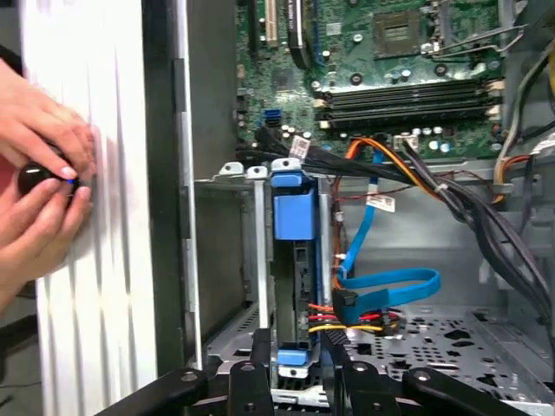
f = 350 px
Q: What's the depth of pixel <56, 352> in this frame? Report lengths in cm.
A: around 44.1 cm
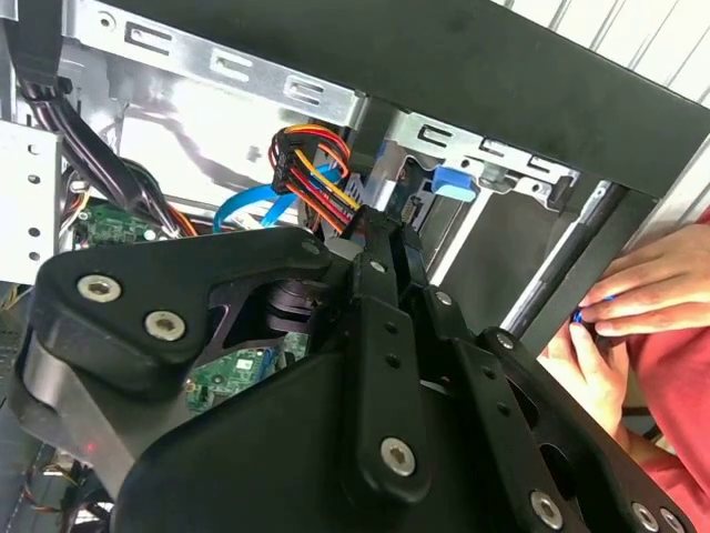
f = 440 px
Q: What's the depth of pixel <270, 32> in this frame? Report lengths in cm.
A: around 12.1 cm
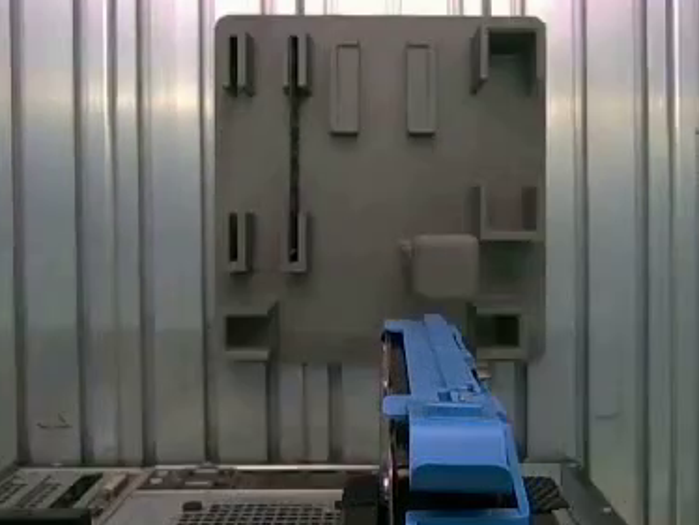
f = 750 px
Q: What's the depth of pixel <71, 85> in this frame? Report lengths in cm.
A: around 47.7 cm
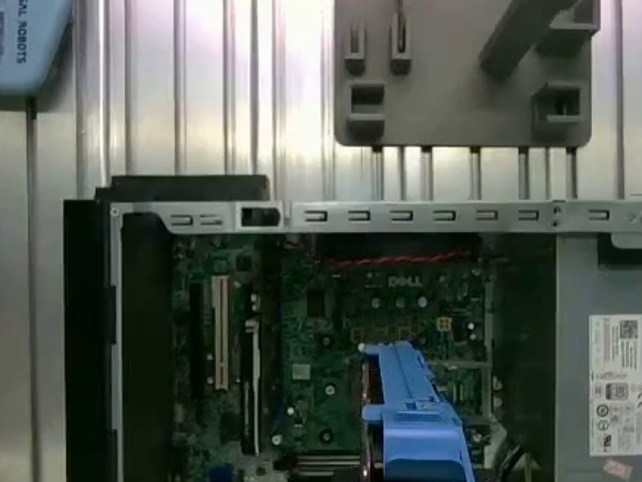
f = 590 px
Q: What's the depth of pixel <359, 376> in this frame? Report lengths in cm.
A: around 45.0 cm
